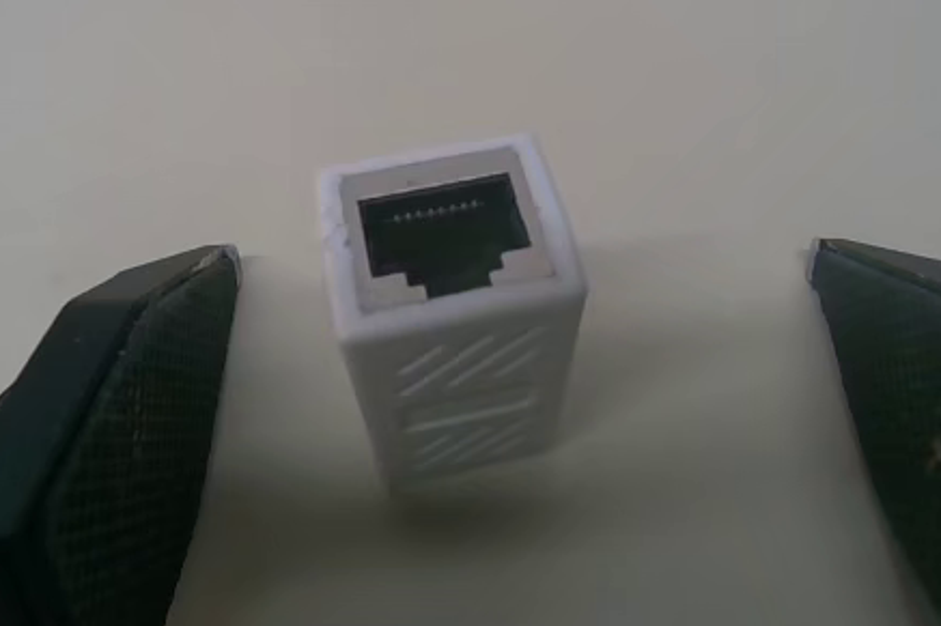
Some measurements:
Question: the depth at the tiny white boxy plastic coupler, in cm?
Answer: The camera is 7.3 cm from the tiny white boxy plastic coupler.

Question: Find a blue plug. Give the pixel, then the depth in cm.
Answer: I can't spot any blue plug.

